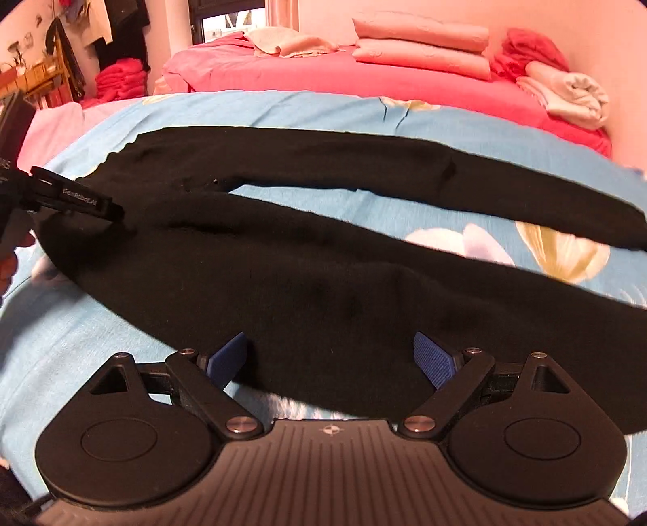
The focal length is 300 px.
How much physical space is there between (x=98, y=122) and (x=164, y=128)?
0.331 metres

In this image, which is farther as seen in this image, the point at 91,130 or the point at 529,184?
the point at 91,130

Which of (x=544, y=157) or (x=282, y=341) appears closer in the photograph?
(x=282, y=341)

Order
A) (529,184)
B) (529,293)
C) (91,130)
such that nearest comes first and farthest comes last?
(529,293) → (529,184) → (91,130)

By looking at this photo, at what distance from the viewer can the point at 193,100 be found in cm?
51.7

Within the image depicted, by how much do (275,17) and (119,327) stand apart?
1.768 metres

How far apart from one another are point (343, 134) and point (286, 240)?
0.205 m

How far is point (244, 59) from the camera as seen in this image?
969 mm

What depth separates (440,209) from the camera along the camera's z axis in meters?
0.249

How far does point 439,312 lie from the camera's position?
159mm

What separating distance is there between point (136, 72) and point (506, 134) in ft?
7.582

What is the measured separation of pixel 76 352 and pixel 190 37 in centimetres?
235.4

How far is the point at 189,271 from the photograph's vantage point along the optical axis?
191 mm

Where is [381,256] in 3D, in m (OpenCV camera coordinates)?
(0.033, -0.004, 0.192)

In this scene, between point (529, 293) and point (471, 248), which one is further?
point (471, 248)

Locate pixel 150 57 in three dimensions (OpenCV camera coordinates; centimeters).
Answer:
(-130.5, -149.3, 153.2)

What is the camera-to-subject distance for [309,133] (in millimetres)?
360

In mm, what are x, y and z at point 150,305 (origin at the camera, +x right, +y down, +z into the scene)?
(-119, 28, 175)

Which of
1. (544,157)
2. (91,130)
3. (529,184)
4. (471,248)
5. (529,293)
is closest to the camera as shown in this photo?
(529,293)

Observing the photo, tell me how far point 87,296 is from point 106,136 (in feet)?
1.484

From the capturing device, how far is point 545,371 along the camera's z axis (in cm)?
7.2

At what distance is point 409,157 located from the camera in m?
0.292

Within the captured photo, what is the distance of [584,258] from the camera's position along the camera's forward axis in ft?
0.652
